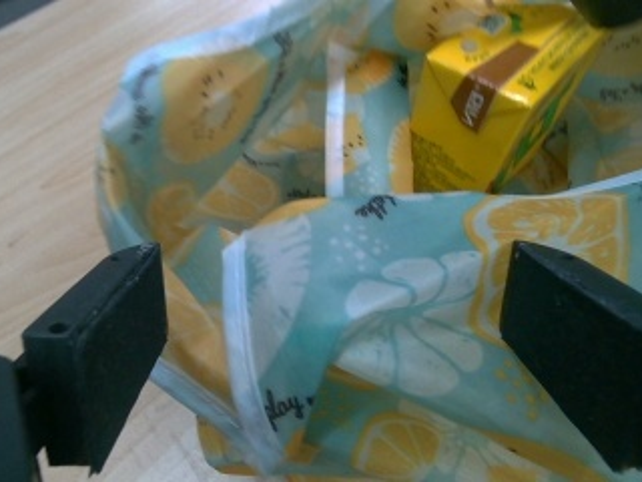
I'd like the distance from the camera to the spot at <205, 129>.
[1] 7.5 centimetres
[2] 14.0 centimetres
[3] 26.1 centimetres
2
How far is the spot at <558, 35> to the spot at <205, 129>?
[1] 8.5 centimetres
[2] 12.6 centimetres
[3] 5.7 centimetres
[4] 18.7 centimetres
2
Give the depth of the spot at <37, 412> relative to the camera.
[1] 5.9 centimetres
[2] 11.9 centimetres
[3] 2.9 centimetres
[4] 1.4 centimetres
1
Is the spot at <508, 193> more than 10 centimetres from where the picture was taken?
[1] No
[2] Yes
2
